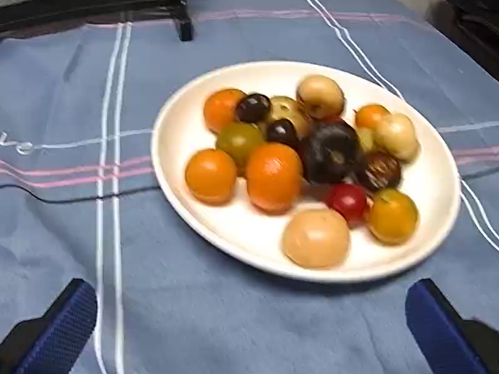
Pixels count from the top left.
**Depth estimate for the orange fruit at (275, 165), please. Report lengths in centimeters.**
26.1 cm

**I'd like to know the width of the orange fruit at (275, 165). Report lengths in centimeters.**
3.9 cm

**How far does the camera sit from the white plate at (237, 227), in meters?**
0.271 m

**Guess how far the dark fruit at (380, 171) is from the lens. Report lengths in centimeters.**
29.6 cm

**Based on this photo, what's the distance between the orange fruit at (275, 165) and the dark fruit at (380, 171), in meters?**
0.094 m

